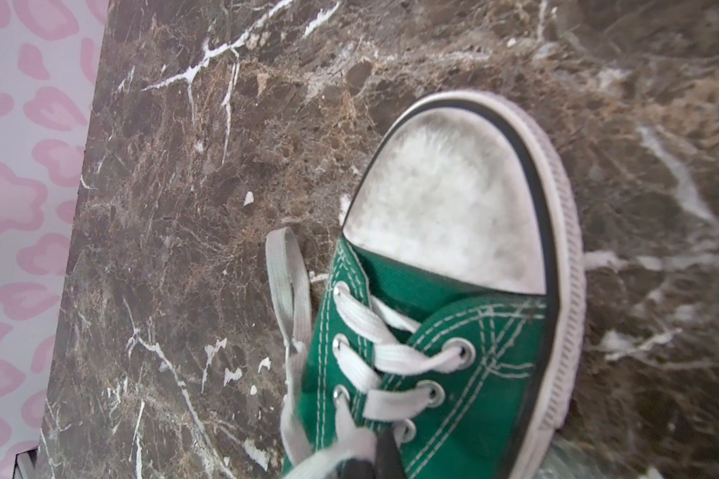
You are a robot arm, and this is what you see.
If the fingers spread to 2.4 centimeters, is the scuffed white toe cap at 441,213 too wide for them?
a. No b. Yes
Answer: b. Yes
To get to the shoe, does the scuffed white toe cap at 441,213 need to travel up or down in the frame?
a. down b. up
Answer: a. down
